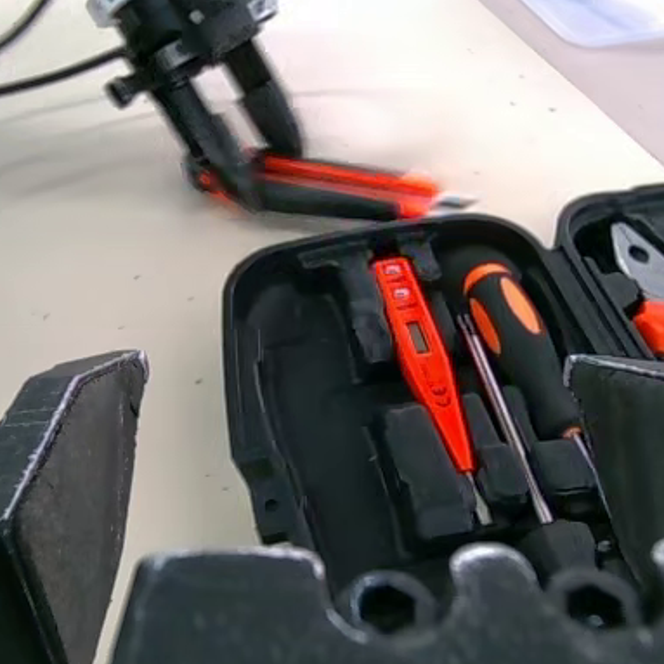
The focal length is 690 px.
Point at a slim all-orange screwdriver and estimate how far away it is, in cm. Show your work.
Location: (415, 349)
Endpoints: (403, 373), (450, 359)
Size in the image = √((450 - 403)² + (373 - 359)²) = 49 px
True size ≈ 1.9 cm
Distance from the camera = focal length · true size / size in the image = 690 · 1.9 / 49 = 26.8 cm
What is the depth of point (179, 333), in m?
0.304
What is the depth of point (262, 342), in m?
0.274
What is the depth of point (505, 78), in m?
0.443
